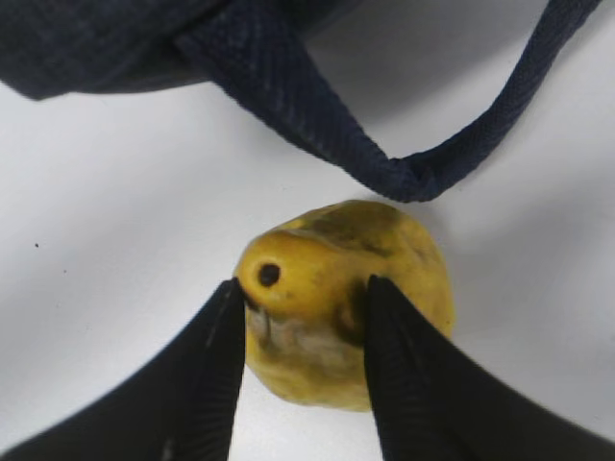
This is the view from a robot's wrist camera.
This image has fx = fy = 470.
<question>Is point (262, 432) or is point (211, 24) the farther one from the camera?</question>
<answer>point (262, 432)</answer>
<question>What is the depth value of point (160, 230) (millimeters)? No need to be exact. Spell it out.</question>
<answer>two hundred eighteen millimetres</answer>
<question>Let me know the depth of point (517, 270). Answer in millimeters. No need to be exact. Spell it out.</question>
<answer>one hundred ninety-six millimetres</answer>
